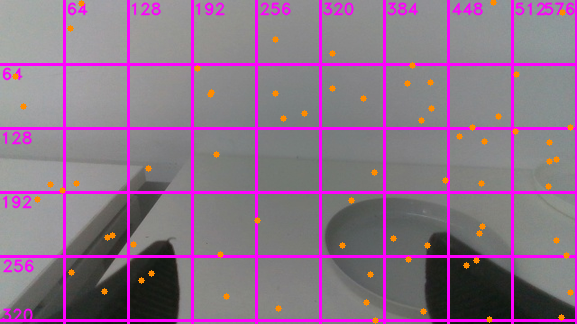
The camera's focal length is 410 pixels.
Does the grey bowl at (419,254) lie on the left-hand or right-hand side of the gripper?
right
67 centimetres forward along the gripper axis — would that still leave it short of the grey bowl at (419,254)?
nope
